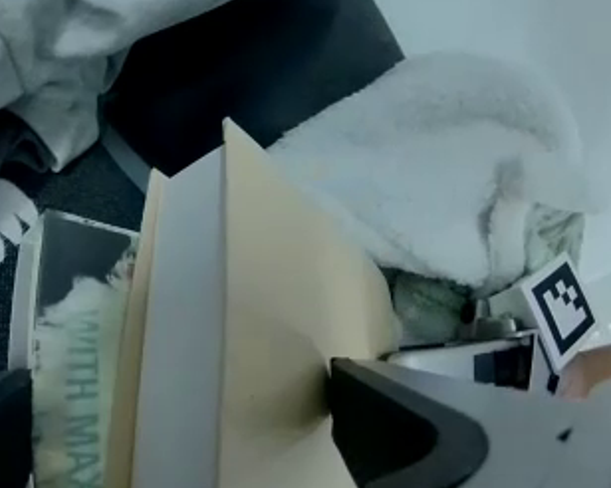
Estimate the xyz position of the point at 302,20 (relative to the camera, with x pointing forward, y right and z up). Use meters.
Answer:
(0.238, 0.012, 0.198)

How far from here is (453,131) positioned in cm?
25.9

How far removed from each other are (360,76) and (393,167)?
10.8 centimetres

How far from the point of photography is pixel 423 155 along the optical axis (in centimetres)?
26.2

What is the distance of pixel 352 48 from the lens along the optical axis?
10.74 inches

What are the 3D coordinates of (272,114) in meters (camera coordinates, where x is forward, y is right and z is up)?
(0.283, -0.026, 0.127)

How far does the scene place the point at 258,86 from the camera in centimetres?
26.1

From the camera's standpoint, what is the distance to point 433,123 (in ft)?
0.859

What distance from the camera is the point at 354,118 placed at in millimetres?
276

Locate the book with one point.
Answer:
(258, 350)

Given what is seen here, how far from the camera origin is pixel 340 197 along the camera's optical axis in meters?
0.262

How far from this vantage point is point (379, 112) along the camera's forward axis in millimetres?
271
